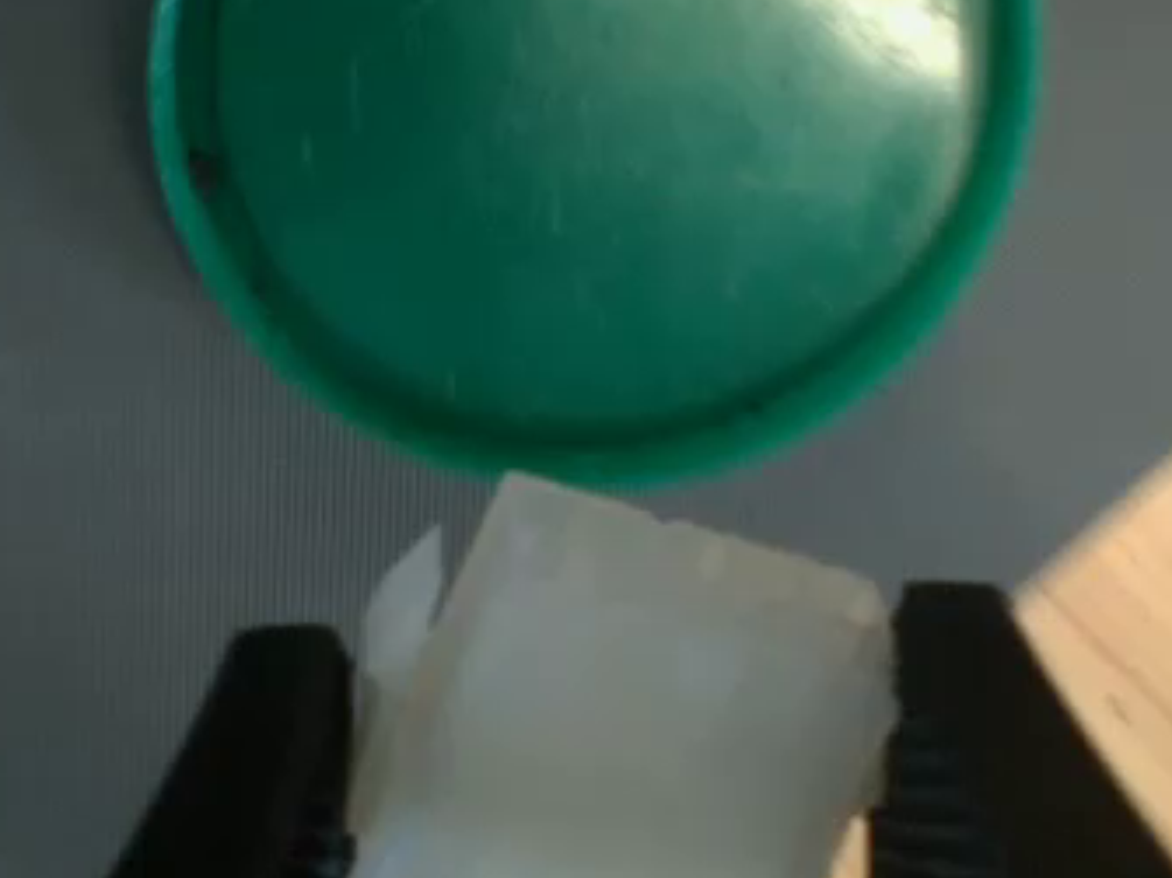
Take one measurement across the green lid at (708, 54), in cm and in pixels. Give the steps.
Actual span: about 8.6 cm
Edge pixels: (155, 54), (1033, 54)
Span in pixels = 1033 - 155 = 878 px
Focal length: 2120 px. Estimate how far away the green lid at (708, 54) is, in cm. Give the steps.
Depth = focal length * actual span / span in pixels = 2120 * 8.6 / 878 = 20.8 cm
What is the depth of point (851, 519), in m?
0.23
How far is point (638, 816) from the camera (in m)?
0.12
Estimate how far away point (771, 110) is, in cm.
21.4
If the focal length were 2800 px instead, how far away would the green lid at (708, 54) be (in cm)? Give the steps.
Depth = focal length * actual span / span in pixels = 2800 * 8.6 / 878 = 27.4 cm
